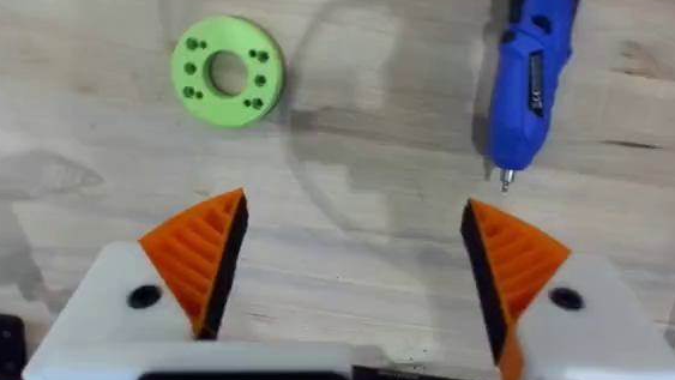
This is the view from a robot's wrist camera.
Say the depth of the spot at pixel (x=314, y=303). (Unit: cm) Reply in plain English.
The spot at pixel (x=314, y=303) has a depth from the camera of 44.7 cm.

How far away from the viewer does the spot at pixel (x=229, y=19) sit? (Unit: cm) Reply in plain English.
The estimated depth of the spot at pixel (x=229, y=19) from the camera is 34.2 cm.

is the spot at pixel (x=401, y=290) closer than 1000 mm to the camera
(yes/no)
yes

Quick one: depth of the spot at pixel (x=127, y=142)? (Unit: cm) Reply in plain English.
Along the camera's viewing axis, the spot at pixel (x=127, y=142) is 39.7 cm out.

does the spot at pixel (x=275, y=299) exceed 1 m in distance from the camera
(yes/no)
no

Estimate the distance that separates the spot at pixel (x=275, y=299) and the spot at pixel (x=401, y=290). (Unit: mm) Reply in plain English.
In the real scene, the spot at pixel (x=275, y=299) and the spot at pixel (x=401, y=290) are separated by 127 mm, point to point.

